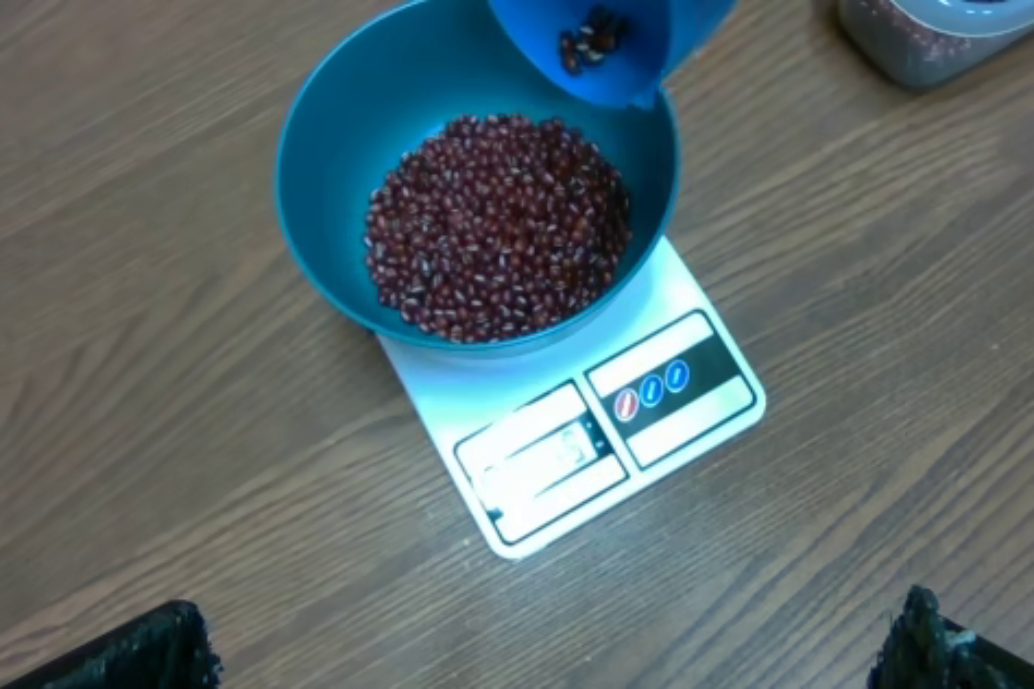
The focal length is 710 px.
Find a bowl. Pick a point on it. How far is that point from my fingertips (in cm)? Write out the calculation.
Where the fingertips would meet: pixel (552, 646), depth ≈ 9.5 cm
Bowl: pixel (433, 66), depth ≈ 33.6 cm
Ahead = object depth - fingertip depth = 33.6 - 9.5 = 24.1 cm
Right of the fingertips ≈ -5.9 cm
Down from the fingertips ≈ -19.0 cm
Distance = sqrt(ahead^2 + right^2 + down^2) = sqrt(24.1^2 + (-5.9)^2 + (-19.0)^2) = 31.3 cm
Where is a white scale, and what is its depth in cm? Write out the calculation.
Location: (563, 424)
Opposite edges: (441, 454), (712, 308)
Apparent size = sqrt((712 - 441)^2 + (454 - 308)^2) = 308 px
Actual size ≈ 15.1 cm
Depth = focal length * actual size / apparent size = 710 * 15.1 / 308 = 34.8 cm
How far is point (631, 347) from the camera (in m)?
0.349
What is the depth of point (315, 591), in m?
0.346
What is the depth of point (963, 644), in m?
0.082
